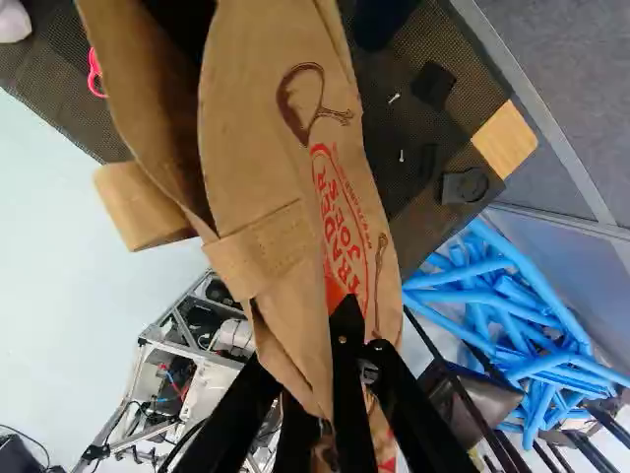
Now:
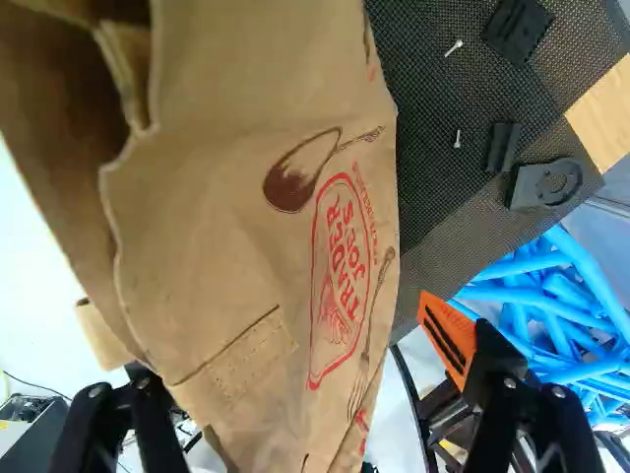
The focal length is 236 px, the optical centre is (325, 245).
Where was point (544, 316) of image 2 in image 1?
[499, 315]
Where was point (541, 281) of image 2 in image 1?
[493, 283]
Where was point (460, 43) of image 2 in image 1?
[398, 95]
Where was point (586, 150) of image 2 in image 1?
[488, 163]
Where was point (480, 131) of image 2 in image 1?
[416, 151]
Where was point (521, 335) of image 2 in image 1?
[481, 333]
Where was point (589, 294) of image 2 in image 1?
[535, 294]
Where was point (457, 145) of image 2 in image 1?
[401, 160]
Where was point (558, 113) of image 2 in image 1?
[466, 139]
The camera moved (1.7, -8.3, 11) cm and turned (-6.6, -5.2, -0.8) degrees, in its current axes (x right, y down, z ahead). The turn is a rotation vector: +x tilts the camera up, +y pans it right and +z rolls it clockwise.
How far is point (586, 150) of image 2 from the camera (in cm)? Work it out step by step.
Same point in image 1: (488, 163)
Lens distortion: too large to triangulate
Estimated depth: about 31.4 cm
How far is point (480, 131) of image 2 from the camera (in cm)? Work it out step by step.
Same point in image 1: (416, 151)
Lens distortion: small
Corrected for the turn = (416, 151) rotated by (6.6, 5.2, 0.8) degrees = (449, 115)
Parallax in x = 449 - 480 = -31 px
Pixels from centre = 449 - 325 = 124 px
Depth = (focal length * move right - pixels from centre * move ahead) / parallax = (236 * 1.7 - 124 * 11) / (-31) = (401.2 - 1364) / (-31) = -962.8 / (-31) = 31.1 cm
